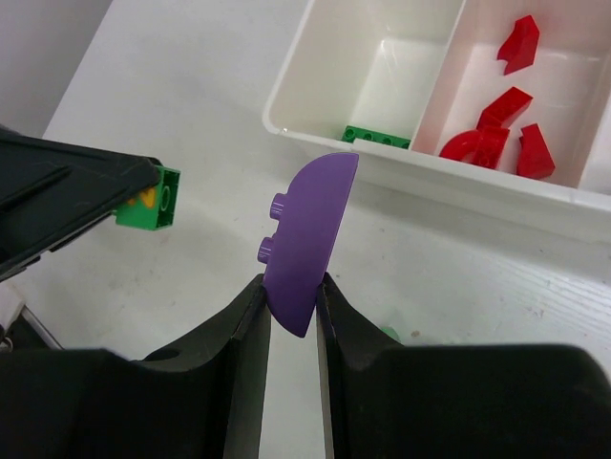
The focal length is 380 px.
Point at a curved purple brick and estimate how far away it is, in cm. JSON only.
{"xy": [308, 212], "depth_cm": 12.1}
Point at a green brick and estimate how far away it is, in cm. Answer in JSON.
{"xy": [149, 210], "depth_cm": 17.9}
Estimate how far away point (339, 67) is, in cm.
27.8
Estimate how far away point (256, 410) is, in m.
0.113
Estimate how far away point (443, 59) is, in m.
0.219
